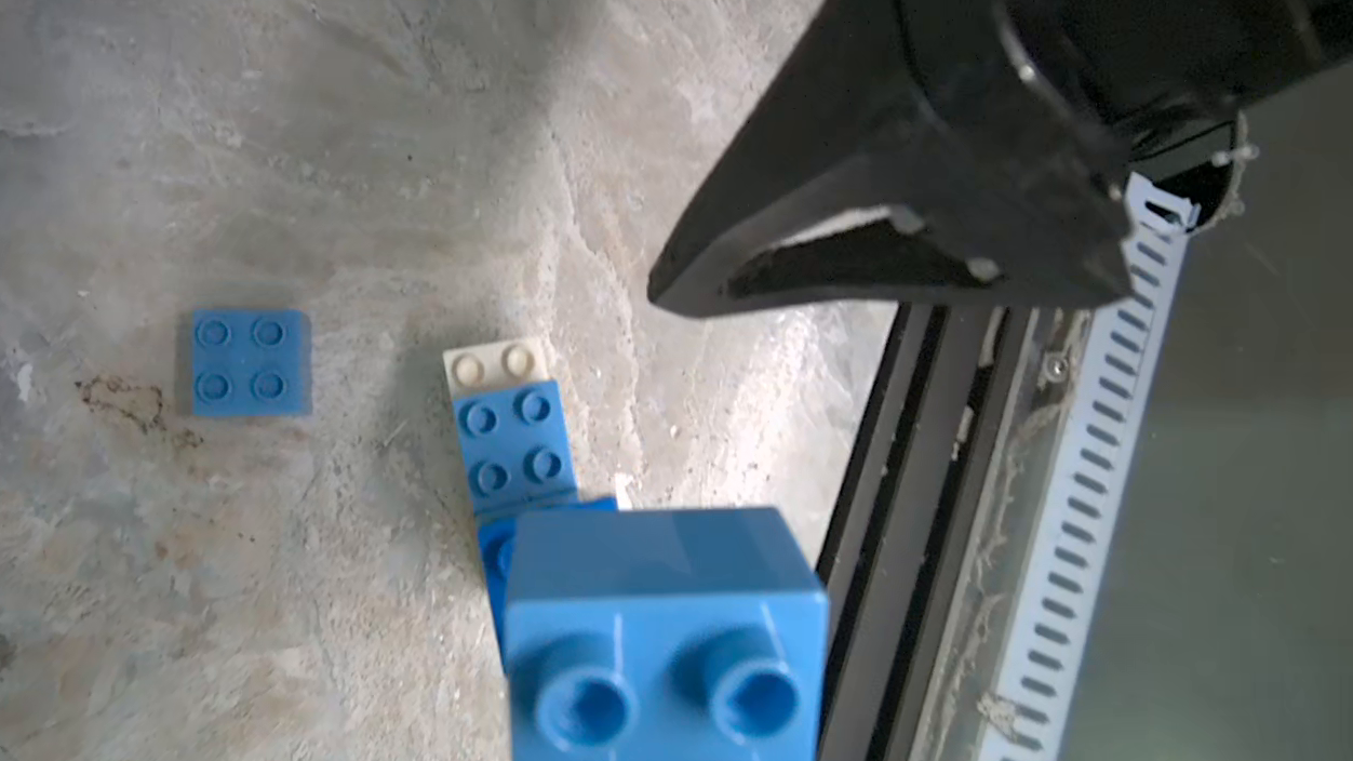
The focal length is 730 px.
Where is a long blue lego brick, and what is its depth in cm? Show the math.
Location: (508, 426)
Edge pixels: (464, 459), (567, 439)
Size in pixels = √((567 − 464)² + (459 − 439)²) = 105 px
True size ≈ 3.2 cm
Depth = focal length × true size / size in pixels = 730 × 3.2 / 105 = 22.2 cm
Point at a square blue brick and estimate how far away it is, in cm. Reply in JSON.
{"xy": [249, 358], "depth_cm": 23.3}
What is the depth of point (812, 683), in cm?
6.9
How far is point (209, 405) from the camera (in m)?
0.231
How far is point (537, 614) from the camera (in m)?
0.065
